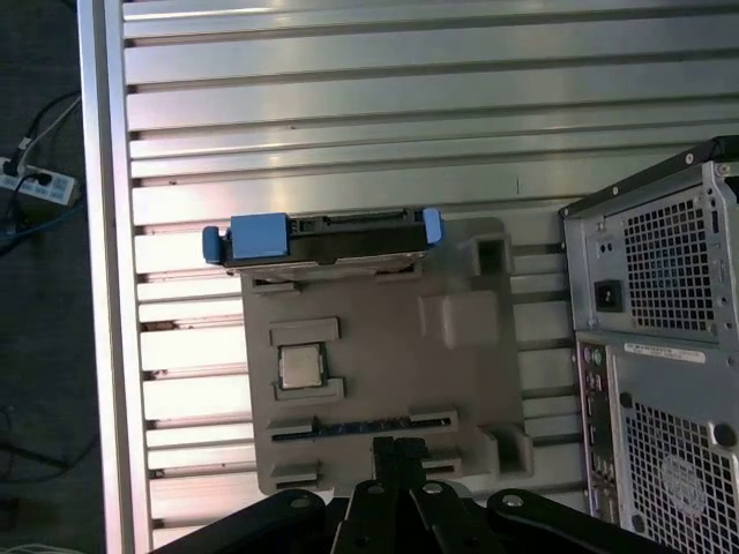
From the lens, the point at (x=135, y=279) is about 37.7 centimeters away.
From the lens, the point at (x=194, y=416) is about 37.2 centimeters away.
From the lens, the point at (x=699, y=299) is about 24.8 centimeters away.
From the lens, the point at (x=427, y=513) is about 10.1 centimeters away.
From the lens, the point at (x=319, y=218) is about 22.4 centimeters away.
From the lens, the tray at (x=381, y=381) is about 36.7 centimeters away.
